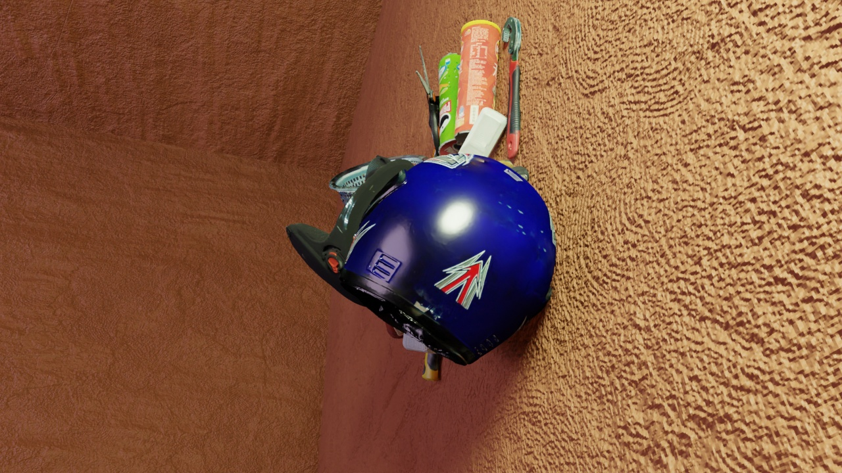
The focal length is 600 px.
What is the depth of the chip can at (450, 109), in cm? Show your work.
Edge pixels: (450, 53), (445, 154)
True size across the view: about 20.1 cm
Apparent size = sqrt((450 - 445)^2 + (154 - 53)^2) = 101 px
Distance from the camera = focal length * true size / apparent size = 600 * 20.1 / 101 = 119.4 cm
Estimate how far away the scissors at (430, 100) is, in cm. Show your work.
Edge pixels: (418, 47), (439, 145)
True size across the view: about 19.8 cm
Apparent size = sqrt((439 - 418)^2 + (145 - 47)^2) = 100 px
Distance from the camera = focal length * true size / apparent size = 600 * 19.8 / 100 = 118.8 cm
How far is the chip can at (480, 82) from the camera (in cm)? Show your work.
Edge pixels: (469, 21), (461, 145)
True size across the view: about 22.0 cm
Apparent size = sqrt((469 - 461)^2 + (145 - 21)^2) = 124 px
Distance from the camera = focal length * true size / apparent size = 600 * 22.0 / 124 = 106.5 cm
